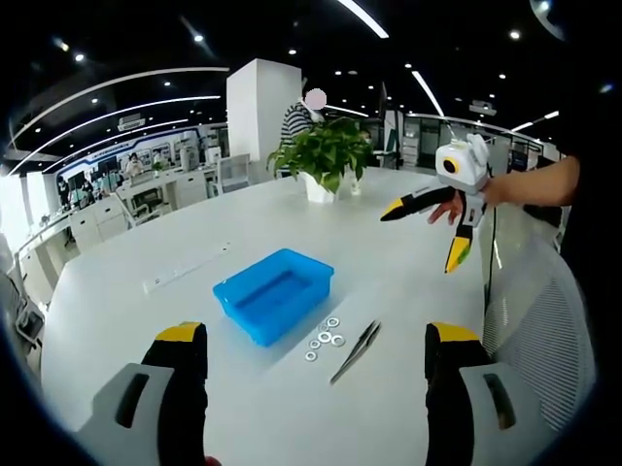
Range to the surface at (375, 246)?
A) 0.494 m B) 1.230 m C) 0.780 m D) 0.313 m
A)
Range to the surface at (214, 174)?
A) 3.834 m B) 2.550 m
B)
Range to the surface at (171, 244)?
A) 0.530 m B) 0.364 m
A)
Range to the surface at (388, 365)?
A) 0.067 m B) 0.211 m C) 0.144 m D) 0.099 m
B)
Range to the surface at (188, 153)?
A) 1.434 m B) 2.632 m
B)
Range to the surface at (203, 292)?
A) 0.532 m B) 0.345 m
B)
